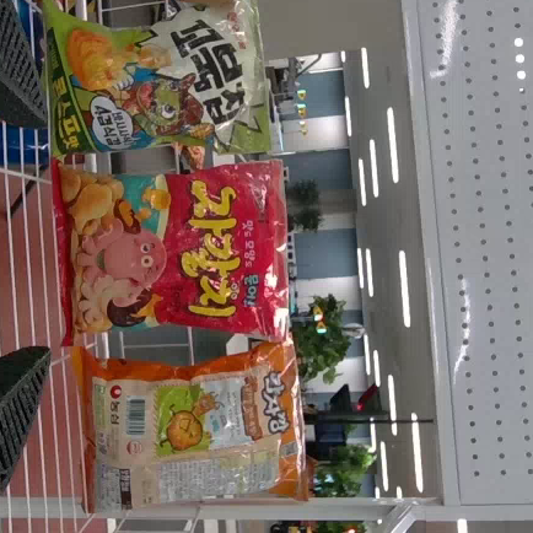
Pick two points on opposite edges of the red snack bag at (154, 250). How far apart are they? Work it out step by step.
Real size ≈ 21.3 cm
Edge pixels: (59, 252), (285, 248)
Apparent size = √((285 − 59)² + (252 − 248)²) = 226 px
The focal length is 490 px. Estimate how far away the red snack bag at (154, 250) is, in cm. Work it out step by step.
Depth = focal length × real size / apparent size = 490 × 21.3 / 226 = 46.2 cm
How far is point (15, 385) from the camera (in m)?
0.135
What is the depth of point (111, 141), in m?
0.453
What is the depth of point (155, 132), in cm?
45.8
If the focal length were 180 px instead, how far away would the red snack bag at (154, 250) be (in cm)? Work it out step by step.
Depth = focal length × real size / apparent size = 180 × 21.3 / 226 = 17.0 cm
